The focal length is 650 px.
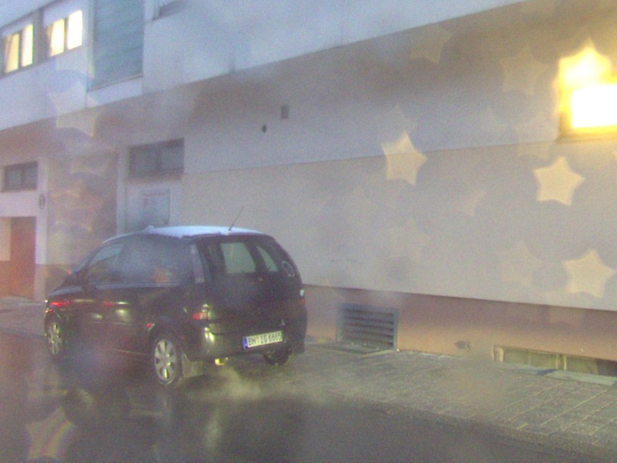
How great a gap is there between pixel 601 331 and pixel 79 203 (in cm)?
1391

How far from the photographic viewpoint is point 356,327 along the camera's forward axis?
9300mm

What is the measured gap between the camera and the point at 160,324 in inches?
263

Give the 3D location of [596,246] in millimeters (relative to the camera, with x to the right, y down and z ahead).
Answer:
(3145, 157, 6775)

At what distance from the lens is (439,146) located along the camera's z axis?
8292 millimetres

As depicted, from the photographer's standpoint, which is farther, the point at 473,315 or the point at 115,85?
the point at 115,85

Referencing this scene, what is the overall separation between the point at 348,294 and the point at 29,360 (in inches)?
436

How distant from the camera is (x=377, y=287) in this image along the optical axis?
8.99 meters

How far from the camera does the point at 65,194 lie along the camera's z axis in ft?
55.7

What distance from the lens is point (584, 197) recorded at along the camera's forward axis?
687 cm

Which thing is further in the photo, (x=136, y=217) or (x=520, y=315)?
(x=136, y=217)

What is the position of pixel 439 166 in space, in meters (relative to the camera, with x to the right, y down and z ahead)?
(1.72, -0.82, 8.31)

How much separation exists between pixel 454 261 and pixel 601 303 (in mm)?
1927

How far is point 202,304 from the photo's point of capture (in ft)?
21.6

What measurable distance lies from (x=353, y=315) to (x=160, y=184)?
5.71 metres

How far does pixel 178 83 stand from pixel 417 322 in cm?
577

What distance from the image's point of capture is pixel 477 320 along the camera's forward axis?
7.85 meters

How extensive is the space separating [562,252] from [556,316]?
72 cm

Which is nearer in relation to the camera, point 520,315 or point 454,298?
point 520,315

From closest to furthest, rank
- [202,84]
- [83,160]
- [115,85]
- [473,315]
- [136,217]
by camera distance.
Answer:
[473,315] → [202,84] → [115,85] → [136,217] → [83,160]

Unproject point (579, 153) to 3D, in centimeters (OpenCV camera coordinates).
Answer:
(303, -84, 694)

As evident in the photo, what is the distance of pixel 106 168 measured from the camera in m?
17.7

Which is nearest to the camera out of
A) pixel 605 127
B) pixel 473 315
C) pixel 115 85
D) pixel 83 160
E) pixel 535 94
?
pixel 605 127
